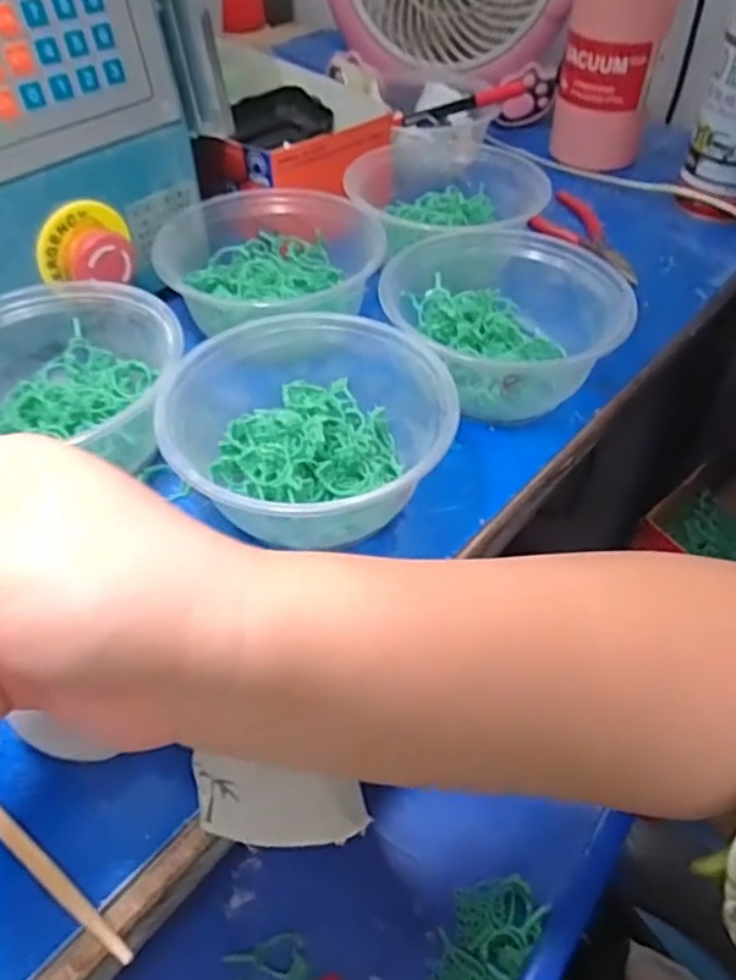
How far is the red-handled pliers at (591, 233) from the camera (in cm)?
53.5
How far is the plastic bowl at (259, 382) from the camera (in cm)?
35.2
